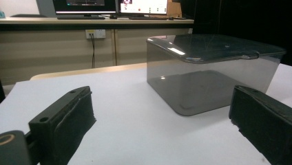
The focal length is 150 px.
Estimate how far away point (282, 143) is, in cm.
6.1
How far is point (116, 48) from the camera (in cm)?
151.6
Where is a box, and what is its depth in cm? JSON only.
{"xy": [209, 72], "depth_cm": 22.2}
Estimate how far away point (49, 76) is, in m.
0.426
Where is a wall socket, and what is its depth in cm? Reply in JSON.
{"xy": [95, 33], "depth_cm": 133.1}
